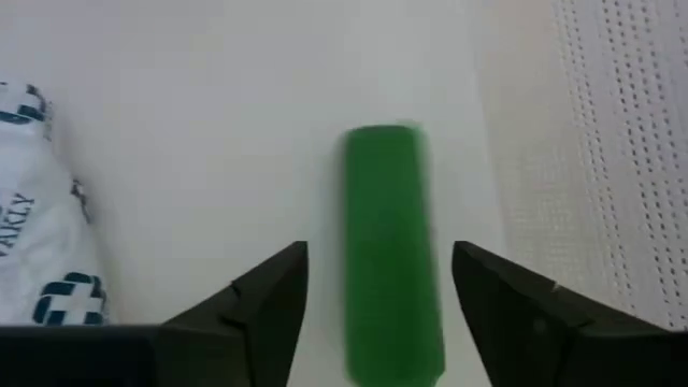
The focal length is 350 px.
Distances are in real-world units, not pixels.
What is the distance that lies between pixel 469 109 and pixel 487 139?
0.066 feet

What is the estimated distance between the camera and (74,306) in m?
0.122

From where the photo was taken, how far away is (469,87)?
199 mm

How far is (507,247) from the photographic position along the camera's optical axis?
192 mm

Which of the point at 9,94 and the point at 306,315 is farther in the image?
the point at 306,315

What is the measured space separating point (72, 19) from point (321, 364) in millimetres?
200

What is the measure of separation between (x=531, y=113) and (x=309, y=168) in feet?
0.440

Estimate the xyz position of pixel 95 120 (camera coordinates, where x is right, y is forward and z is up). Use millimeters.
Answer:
(-115, 157, 34)

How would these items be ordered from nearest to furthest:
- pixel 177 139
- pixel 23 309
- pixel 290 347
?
pixel 290 347, pixel 23 309, pixel 177 139

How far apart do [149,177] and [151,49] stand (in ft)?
0.203

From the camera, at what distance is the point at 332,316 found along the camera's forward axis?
0.172m

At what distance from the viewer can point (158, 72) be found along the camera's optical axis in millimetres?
165

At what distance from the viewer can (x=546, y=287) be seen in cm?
7.2

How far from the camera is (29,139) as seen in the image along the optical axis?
0.406ft

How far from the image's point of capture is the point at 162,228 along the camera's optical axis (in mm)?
158

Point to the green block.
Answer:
[392, 253]

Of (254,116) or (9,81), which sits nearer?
(9,81)

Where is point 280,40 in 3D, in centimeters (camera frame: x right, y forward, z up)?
(-3.4, 17.9, 8.0)
